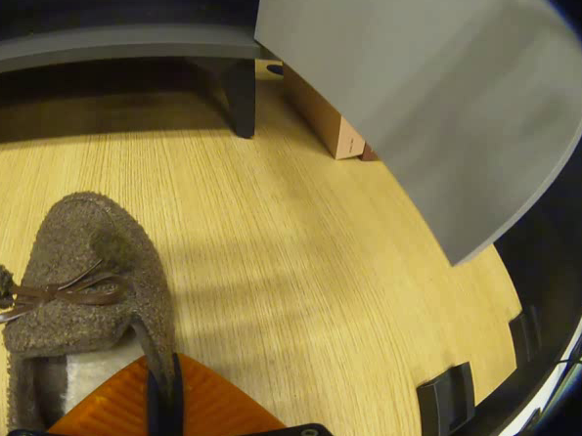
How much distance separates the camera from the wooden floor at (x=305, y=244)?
approx. 25.9 cm

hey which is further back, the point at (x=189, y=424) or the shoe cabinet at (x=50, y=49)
the shoe cabinet at (x=50, y=49)

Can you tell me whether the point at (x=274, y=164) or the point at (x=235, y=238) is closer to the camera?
the point at (x=235, y=238)

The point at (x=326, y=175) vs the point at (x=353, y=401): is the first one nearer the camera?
no

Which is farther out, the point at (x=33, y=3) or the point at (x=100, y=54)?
the point at (x=33, y=3)

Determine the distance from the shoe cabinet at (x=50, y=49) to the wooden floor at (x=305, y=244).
approx. 29.5 cm

